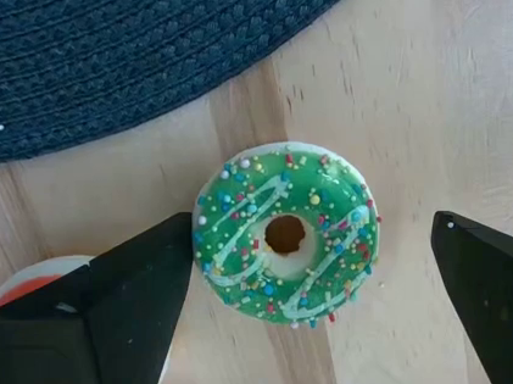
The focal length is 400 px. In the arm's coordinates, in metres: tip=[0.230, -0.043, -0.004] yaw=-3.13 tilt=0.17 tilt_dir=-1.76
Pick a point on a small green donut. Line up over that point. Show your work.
Small green donut: pixel (286, 233)
Where the gripper would land: (324, 235)
Offset right in the picture ≈ -0.010 m
Offset up in the picture ≈ 0.001 m
Picture right, in the arm's axes = (cos(yaw), sin(yaw)) = (cos(-3.13), sin(-3.13)) = (-1.000, -0.012)
Picture up, in the arm's axes = (-sin(yaw), cos(yaw)) = (0.012, -1.000)
Move = offset right × picture right + offset up × picture up = -0.010 × (-1.000, -0.012) + 0.001 × (0.012, -1.000) = (0.010, -0.001) m
Target = tip + move = (0.230, -0.043) + (0.010, -0.001) = (0.240, -0.044) m
Length of the move = √(0.010² + (-0.001)²) = 0.010 m
Lined up to begin with (within 0.02 m)? 0.010 < 0.02, so yes
